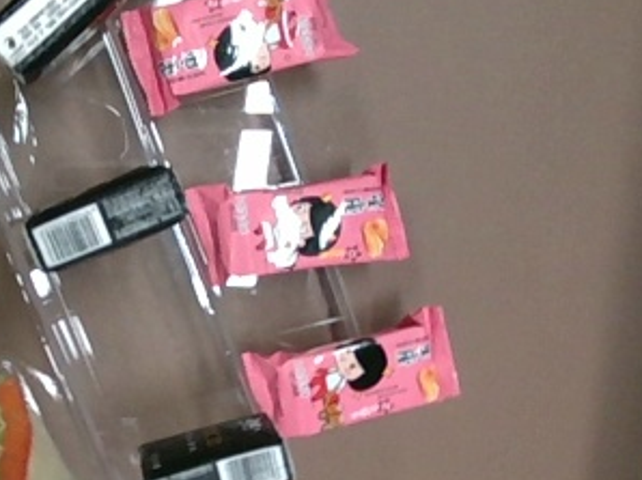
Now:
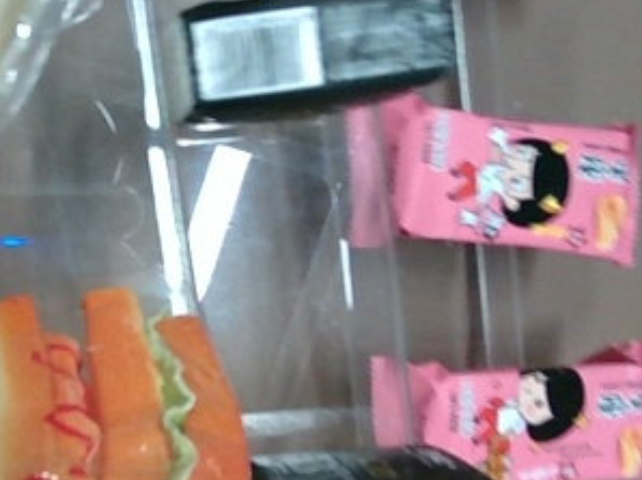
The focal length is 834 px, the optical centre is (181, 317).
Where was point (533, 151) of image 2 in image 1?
[308, 205]
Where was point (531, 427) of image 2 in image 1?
[350, 382]
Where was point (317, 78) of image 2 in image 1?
[108, 240]
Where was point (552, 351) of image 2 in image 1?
[394, 314]
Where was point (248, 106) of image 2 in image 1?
[75, 262]
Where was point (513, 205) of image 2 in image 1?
[301, 243]
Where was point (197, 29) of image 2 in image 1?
[34, 232]
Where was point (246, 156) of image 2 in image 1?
hidden
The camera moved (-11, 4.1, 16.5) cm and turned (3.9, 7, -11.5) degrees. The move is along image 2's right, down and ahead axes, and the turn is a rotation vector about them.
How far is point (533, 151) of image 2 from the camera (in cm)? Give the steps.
Match in image 1: (308, 205)
Lens distortion: small
Corrected for the turn = (308, 205) rotated by (-3.9, -7, 11.5) degrees = (219, 280)
Parallax in x = 219 - 533 = -314 px
Pixels from centre = 219 - 181 = 38 px
Depth = (focal length × move right - pixels from centre × move ahead) / parallax = (834 × (-11) - 38 × 16.5) / (-314) = (-9174 - 627) / (-314) = -9801 / (-314) = 31.2 cm
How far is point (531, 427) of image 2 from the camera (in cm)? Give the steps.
Match in image 1: (350, 382)
Lens distortion: small
Corrected for the turn = (350, 382) rotated by (-3.9, -7, 11.5) degrees = (226, 460)
Parallax in x = 226 - 531 = -305 px
Pixels from centre = 226 - 181 = 45 px
Depth = (focal length × move right - pixels from centre × move ahead) / parallax = (834 × (-11) - 45 × 16.5) / (-305) = (-9174 - 742.5) / (-305) = -9916.5 / (-305) = 32.5 cm
